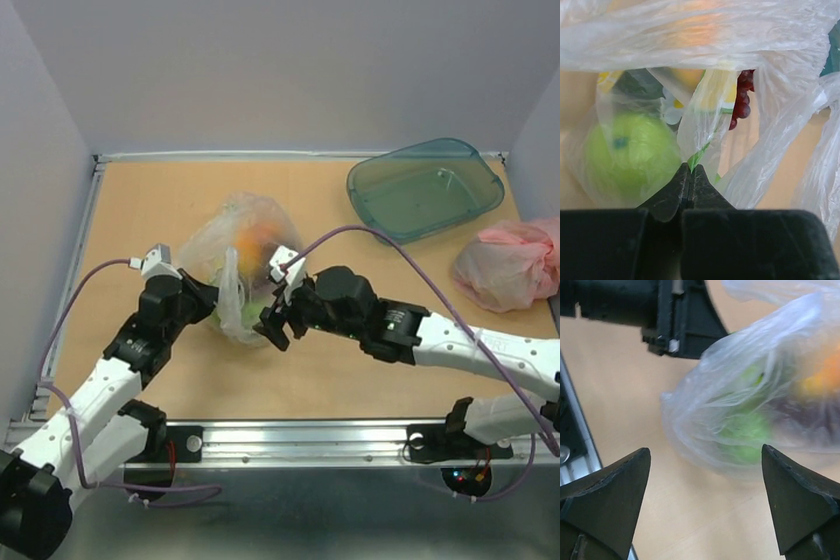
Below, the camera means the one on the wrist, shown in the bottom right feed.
(1) Where along the depth axis is point (830,476), counting from the camera? I need it in cm.
Solution: 32.5 cm
(2) Point (612,435) further away than point (771,523)? Yes or no?
Solution: yes
(3) Tell me: point (632,406) or point (584,550), which is nearer the camera?
Solution: point (584,550)
(4) Need the farther of point (657,295) and point (611,334) from the camera.
Solution: point (611,334)
(5) Give me the direct distance from point (657,295) to point (612,435). I need it in cm.
Solution: 25.1 cm
(6) Please compute the straight-line distance between point (611,334) and point (584,550). I need it in cm.
Solution: 43.7 cm
(7) distance point (771,523) and point (830,476)
I need it in cm.
Solution: 11.1 cm
